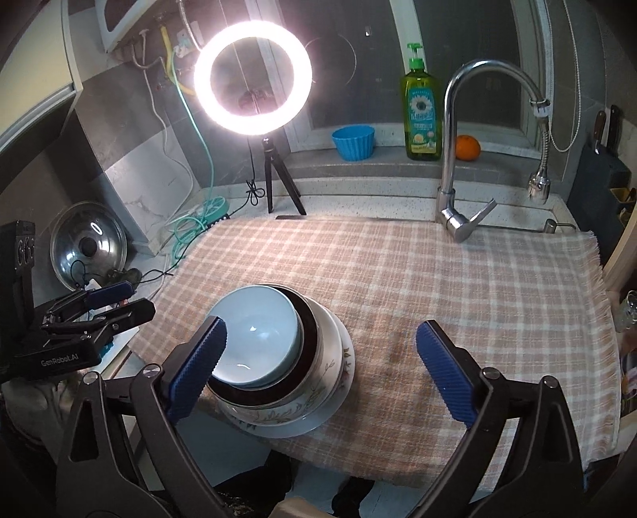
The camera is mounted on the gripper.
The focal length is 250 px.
Roughly how far is point (189, 171) from point (452, 82) in the actual scene? Answer in a sentence.
Measured in 3D, the distance from point (189, 171) to point (452, 82) is 33 in.
Roughly how far is point (251, 263) from point (175, 135) in the actual scene? Answer in a sentence.
Measured in 3D, the distance from point (251, 263) to point (175, 135) is 23 in.
Roughly how far is point (505, 145) from point (127, 210) in the actual scene? Answer in a sentence.
Measured in 3D, the distance from point (505, 145) to point (127, 210) is 43 in.
Depth reading at point (251, 263)? Answer in a sentence.
The depth of point (251, 263) is 19 in.
